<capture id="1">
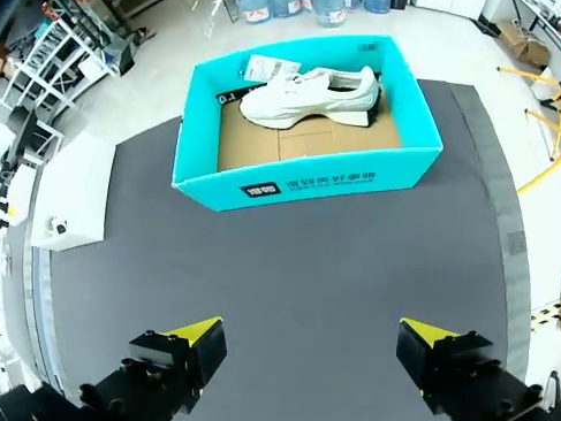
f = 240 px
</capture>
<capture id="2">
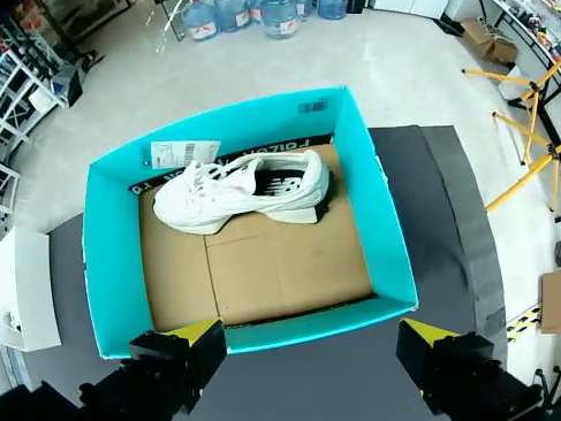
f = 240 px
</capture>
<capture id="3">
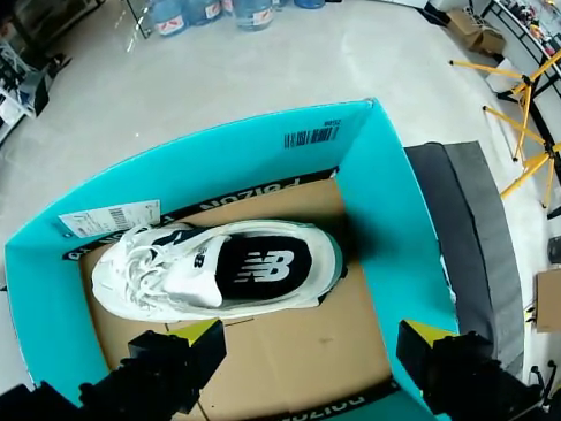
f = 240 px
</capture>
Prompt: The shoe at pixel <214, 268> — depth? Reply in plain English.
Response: From the look of it, the shoe at pixel <214, 268> is 6.4 in from the camera.

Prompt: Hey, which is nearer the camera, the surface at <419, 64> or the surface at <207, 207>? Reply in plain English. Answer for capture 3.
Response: Comparing the surface at <419, 64> and the surface at <207, 207>, the smaller distance from the camera belongs to the surface at <207, 207>.

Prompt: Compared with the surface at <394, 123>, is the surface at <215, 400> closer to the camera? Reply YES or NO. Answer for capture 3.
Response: YES

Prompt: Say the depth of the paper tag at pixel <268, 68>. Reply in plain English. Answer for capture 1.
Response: Relative to the camera, the paper tag at pixel <268, 68> sits at a depth of 18.1 in.

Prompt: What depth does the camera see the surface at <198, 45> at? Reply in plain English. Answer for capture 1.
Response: The distance from the camera to the surface at <198, 45> comes out to 78.1 in.

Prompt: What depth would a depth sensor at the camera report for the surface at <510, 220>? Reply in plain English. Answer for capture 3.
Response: The surface at <510, 220> is at a depth of 40.7 in.

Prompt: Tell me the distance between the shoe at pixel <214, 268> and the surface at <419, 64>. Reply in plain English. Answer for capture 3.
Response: From the shoe at pixel <214, 268> to the surface at <419, 64> it is 77.3 in.

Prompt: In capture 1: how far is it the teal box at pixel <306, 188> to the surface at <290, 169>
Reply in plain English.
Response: The distance from the teal box at pixel <306, 188> to the surface at <290, 169> is 3.0 in.

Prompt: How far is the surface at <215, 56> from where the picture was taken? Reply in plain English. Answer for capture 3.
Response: The z-distance from the camera to the surface at <215, 56> is 54.2 in.

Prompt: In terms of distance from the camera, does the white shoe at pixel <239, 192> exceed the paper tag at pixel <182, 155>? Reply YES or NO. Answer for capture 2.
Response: NO

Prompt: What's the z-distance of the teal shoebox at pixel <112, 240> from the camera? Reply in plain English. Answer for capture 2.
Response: The distance from the camera to the teal shoebox at pixel <112, 240> is 12.7 in.

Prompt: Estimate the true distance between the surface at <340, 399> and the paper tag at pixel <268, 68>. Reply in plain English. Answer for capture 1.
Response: The distance of the surface at <340, 399> from the paper tag at pixel <268, 68> is about 27.2 in.

